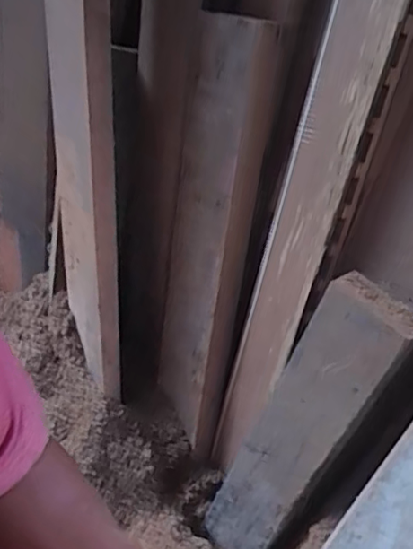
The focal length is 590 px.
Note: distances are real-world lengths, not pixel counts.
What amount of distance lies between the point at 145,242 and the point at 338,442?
44.6 centimetres

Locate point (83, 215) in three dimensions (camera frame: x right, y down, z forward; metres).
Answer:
(-0.193, -0.092, 0.944)

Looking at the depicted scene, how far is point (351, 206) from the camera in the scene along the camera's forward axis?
80.7cm

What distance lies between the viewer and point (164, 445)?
1063mm

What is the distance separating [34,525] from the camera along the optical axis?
39.2 centimetres

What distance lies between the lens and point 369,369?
29.52 inches

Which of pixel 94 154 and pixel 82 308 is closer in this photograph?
pixel 94 154

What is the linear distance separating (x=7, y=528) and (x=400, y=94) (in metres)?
0.672

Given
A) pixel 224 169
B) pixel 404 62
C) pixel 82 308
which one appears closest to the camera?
pixel 404 62

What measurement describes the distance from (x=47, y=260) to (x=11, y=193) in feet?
0.430

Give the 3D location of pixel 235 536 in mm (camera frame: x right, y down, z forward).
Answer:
(50, 456, 1011)

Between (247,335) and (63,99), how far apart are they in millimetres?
460

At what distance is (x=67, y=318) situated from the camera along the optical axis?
1.060 metres

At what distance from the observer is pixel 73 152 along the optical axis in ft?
2.951

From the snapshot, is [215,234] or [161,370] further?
[161,370]

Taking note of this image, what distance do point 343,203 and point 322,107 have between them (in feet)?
0.421

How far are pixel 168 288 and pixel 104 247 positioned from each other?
13.6 cm

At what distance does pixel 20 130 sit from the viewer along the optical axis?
3.257 ft

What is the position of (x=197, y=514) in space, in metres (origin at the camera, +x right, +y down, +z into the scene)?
(-0.017, 0.437, 1.063)

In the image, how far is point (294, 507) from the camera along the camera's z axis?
93.4 centimetres

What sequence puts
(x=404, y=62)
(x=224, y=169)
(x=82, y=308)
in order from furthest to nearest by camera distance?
(x=82, y=308)
(x=224, y=169)
(x=404, y=62)

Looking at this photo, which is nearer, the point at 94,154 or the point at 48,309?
the point at 94,154

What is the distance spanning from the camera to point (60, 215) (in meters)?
0.986
